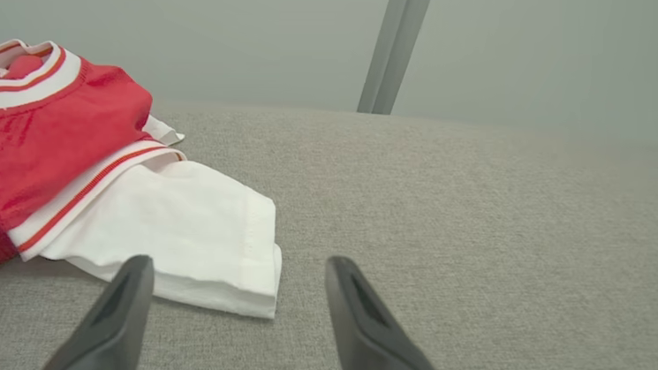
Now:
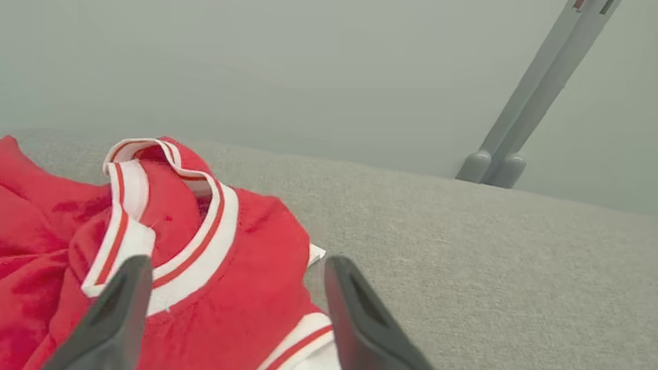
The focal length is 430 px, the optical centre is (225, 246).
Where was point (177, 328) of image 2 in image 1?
[15, 125]
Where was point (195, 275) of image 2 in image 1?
[32, 94]
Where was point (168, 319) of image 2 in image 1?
[4, 115]
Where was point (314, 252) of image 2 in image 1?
[173, 134]
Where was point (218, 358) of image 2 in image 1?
[56, 150]
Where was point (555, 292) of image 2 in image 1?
[384, 151]
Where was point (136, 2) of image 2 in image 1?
[24, 2]
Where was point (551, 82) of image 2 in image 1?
[399, 46]
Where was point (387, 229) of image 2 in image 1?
[242, 124]
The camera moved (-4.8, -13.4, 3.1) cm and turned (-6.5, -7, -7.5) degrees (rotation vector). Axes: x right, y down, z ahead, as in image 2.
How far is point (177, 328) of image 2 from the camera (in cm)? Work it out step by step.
Same point in image 1: (15, 125)
Lens distortion: small
With the camera's turn undone = (15, 125) rotated by (6.5, 7, 7.5) degrees = (90, 55)
Shift in y = 55 − 328 = -273 px
Pixels from centre = 55 − 246 = -191 px
Depth = (focal length × move down − pixels from centre × move ahead) / shift = (430 × (-13.4) − (-191) × 3.1) / (-273) = (-5762 − (-592.1)) / (-273) = -5169.9 / (-273) = 18.9 cm
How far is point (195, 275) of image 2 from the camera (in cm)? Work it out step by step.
Same point in image 1: (32, 94)
Lens distortion: small
With the camera's turn undone = (32, 94) rotated by (6.5, 7, 7.5) degrees = (108, 24)
Shift in y = 24 − 275 = -251 px
Pixels from centre = 24 − 246 = -222 px
Depth = (focal length × move down − pixels from centre × move ahead) / shift = (430 × (-13.4) − (-222) × 3.1) / (-251) = (-5762 − (-688.2)) / (-251) = -5073.8 / (-251) = 20.2 cm
